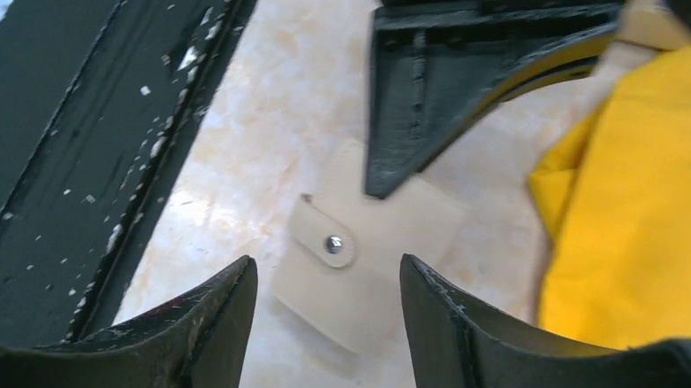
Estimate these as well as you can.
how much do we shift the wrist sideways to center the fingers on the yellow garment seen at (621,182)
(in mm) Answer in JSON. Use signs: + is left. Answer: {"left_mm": -199}
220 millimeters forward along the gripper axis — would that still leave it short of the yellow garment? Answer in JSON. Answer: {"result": false}
